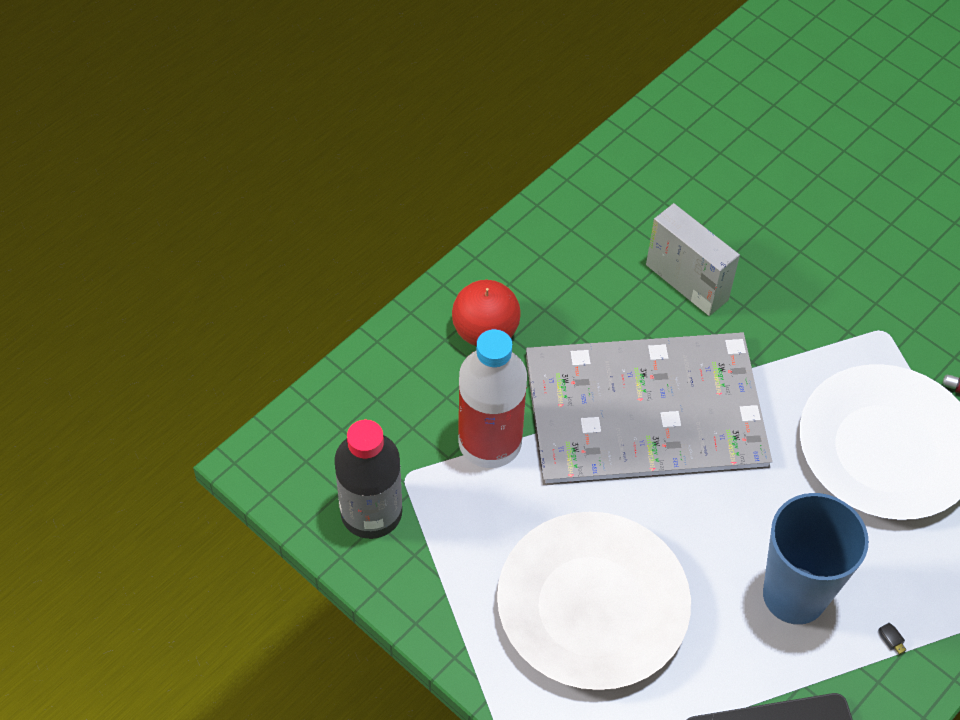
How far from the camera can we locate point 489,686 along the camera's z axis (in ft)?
4.495

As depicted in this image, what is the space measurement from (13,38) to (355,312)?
2.877ft

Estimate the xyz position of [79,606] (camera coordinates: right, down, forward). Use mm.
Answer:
(-574, 353, 2316)

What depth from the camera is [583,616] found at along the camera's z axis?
1.402 m

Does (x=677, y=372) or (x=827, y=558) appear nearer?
(x=827, y=558)

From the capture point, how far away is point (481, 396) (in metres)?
1.390

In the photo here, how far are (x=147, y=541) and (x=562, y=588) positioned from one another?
1.112m

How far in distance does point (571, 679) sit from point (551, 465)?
8.28 inches

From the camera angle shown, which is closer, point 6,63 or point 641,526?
point 641,526

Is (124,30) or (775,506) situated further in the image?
(124,30)

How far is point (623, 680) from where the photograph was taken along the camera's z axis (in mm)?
1354

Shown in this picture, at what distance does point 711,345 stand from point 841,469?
0.172m

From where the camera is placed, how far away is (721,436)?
1496 millimetres

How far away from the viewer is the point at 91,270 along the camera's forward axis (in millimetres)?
2641

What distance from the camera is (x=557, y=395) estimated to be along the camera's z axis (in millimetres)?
1517

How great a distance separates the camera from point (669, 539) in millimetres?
1449

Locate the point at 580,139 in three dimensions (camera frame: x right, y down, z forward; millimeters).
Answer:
(175, -384, 2813)

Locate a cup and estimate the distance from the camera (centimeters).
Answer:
(813, 549), 140.4 centimeters
